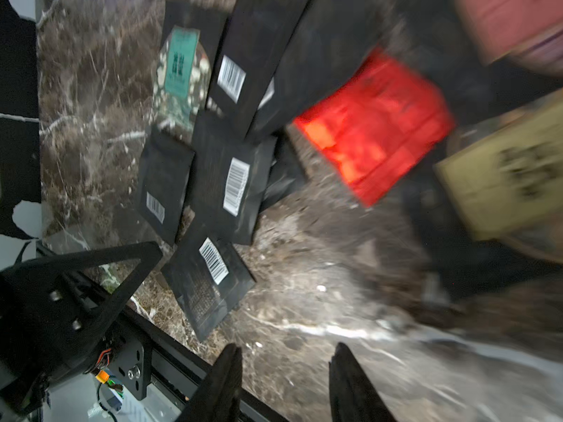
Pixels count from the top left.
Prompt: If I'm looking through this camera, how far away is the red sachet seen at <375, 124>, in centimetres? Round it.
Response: Somewhere near 12 cm.

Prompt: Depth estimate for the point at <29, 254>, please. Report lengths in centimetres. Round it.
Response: Around 45 cm.

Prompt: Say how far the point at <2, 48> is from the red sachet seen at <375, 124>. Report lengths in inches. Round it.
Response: I'd say 24 in.

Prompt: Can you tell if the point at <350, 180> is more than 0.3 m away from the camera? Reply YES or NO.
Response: NO

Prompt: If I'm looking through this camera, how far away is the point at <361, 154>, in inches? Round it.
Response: 5 in.

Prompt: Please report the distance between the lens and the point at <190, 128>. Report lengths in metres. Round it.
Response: Approximately 0.21 m.

